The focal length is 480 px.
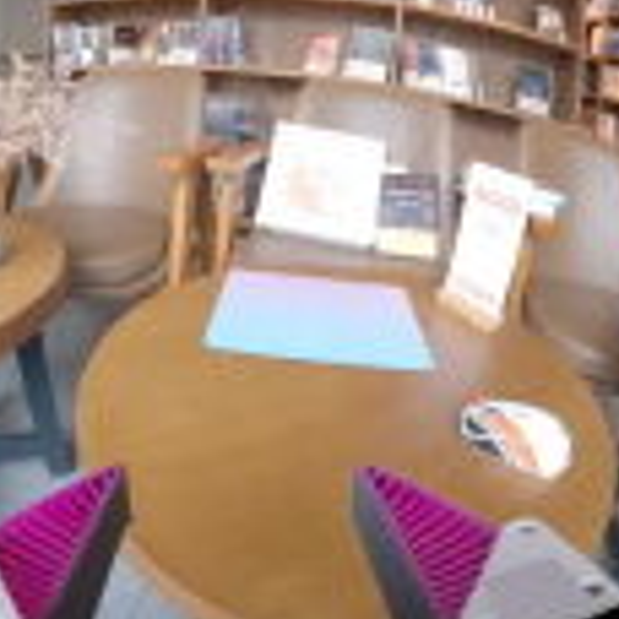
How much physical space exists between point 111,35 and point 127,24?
0.624 ft

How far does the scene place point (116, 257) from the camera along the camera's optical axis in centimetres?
92.8

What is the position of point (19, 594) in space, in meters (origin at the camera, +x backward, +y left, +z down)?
(-0.071, 0.058, 0.061)

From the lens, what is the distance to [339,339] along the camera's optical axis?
0.57m

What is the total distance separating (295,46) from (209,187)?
1.28m

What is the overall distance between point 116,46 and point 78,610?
2443mm

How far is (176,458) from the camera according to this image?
0.37 metres

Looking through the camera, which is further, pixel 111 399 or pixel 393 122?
pixel 393 122

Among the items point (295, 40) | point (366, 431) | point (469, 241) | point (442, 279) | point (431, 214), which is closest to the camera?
point (366, 431)

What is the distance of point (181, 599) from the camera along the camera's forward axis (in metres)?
0.28

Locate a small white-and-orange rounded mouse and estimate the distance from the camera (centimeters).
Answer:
(513, 437), 40.9 centimeters

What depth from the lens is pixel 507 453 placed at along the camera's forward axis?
1.350ft

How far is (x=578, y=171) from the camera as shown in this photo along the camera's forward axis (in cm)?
114.0

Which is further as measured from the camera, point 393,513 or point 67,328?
point 67,328

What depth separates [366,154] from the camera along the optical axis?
3.821 ft

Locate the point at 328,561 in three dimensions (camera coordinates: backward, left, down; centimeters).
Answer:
(-30.7, -1.9, 18.1)

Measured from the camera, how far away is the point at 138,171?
1236 mm

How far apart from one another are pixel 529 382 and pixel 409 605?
0.51 m

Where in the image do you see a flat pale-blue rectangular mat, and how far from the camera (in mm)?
(323, 323), 597 mm
